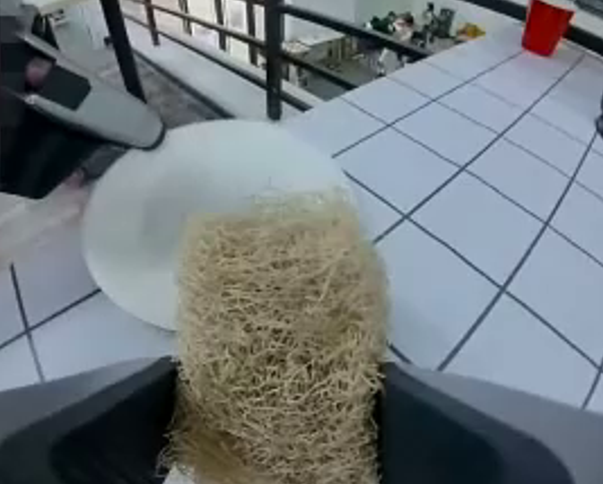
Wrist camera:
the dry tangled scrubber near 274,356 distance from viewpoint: 8.4 cm
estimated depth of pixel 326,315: 8.7 cm
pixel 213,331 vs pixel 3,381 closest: pixel 213,331
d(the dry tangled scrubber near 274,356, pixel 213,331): 1.6 cm
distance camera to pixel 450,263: 18.2 cm
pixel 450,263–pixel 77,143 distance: 22.7 cm
